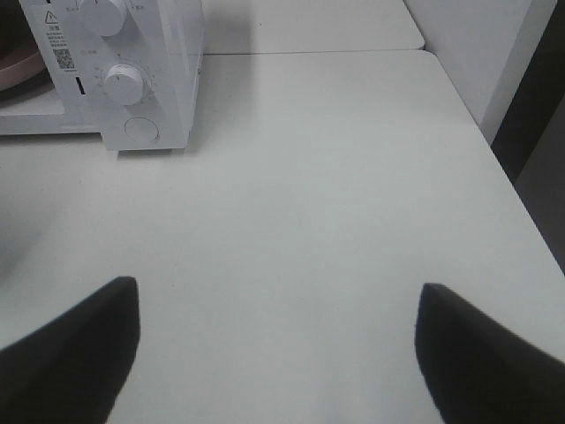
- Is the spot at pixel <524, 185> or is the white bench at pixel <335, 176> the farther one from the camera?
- The spot at pixel <524, 185>.
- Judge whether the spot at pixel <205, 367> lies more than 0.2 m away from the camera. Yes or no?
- Yes.
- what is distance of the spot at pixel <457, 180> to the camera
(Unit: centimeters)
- 49.0 cm.
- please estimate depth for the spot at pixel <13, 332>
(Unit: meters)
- 0.372 m.
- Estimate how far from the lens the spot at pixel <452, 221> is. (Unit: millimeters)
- 450 mm.
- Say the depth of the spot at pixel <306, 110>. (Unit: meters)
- 0.583 m.
